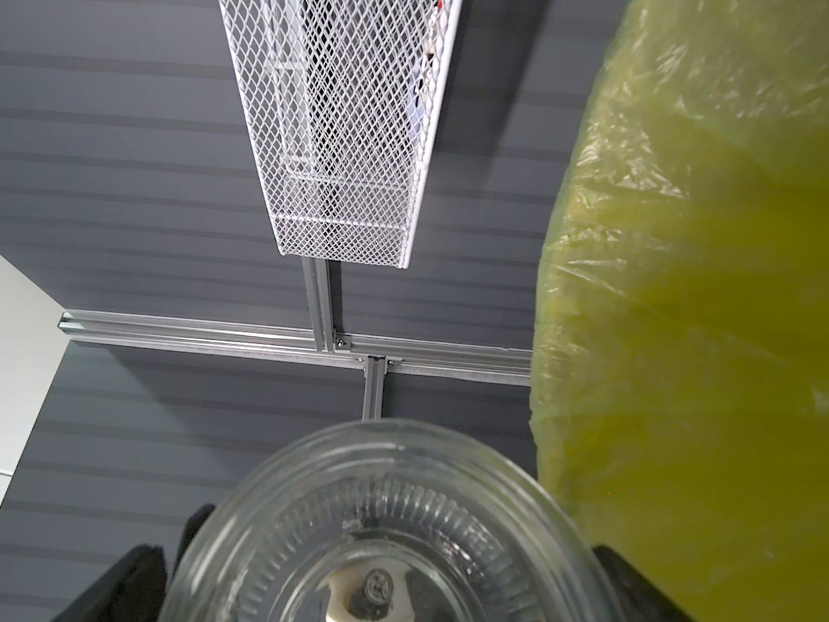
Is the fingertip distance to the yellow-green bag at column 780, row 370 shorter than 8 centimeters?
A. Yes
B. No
B
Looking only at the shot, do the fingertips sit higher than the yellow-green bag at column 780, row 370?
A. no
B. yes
A
